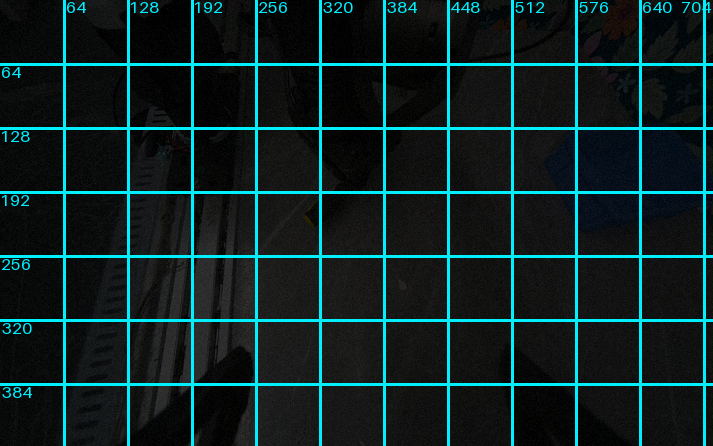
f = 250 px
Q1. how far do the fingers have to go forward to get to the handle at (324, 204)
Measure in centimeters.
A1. around 21.7cm

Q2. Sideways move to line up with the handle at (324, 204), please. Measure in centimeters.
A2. left by 5.0cm

